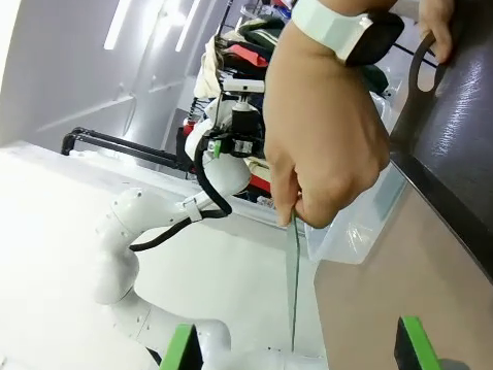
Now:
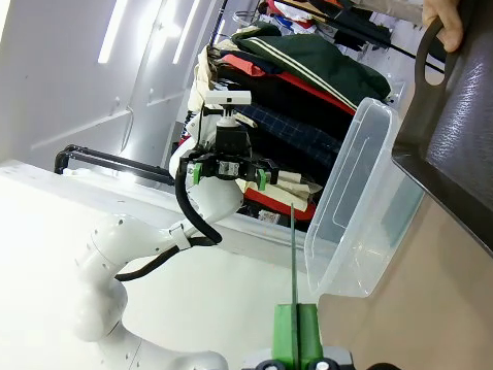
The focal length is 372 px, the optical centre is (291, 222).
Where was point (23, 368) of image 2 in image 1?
[22, 346]
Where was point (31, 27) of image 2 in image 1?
[43, 12]
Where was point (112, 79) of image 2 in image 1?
[117, 66]
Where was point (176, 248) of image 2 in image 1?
[188, 220]
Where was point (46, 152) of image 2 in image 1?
[52, 134]
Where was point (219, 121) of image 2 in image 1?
[234, 105]
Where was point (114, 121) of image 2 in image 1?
[118, 106]
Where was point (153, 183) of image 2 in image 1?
[155, 167]
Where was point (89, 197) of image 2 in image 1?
[95, 178]
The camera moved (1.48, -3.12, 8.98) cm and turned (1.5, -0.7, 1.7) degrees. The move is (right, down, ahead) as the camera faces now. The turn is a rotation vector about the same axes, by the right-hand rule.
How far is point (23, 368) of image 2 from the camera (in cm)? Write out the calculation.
Same point in image 1: (22, 346)
Lens distortion: too large to triangulate
Estimated depth ~ 216.9 cm
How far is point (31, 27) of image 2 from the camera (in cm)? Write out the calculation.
Same point in image 1: (43, 12)
Lens distortion: too large to triangulate
Estimated depth ~ 153.3 cm
